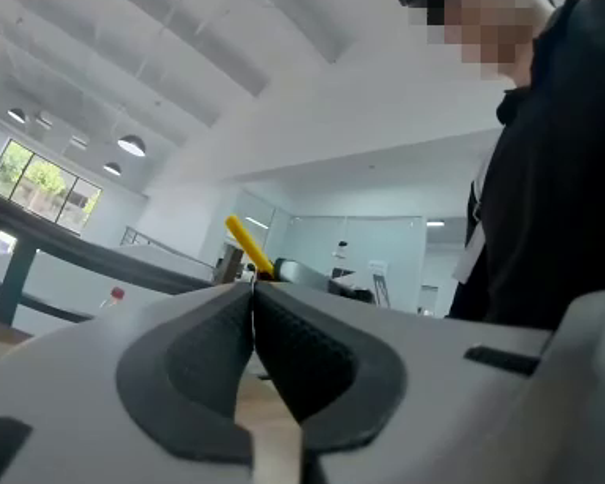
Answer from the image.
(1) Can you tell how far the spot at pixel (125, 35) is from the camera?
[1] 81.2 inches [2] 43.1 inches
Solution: 1
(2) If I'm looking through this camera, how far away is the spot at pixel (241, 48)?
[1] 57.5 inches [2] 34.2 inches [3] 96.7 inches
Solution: 3
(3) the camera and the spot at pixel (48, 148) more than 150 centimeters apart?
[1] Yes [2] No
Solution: 1
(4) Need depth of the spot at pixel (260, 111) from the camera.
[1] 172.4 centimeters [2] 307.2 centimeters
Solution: 2
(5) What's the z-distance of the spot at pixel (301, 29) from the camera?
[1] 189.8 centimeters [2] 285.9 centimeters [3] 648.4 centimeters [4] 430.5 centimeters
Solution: 1
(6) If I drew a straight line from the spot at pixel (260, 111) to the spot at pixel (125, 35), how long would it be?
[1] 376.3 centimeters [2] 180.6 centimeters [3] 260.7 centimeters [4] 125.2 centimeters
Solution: 3
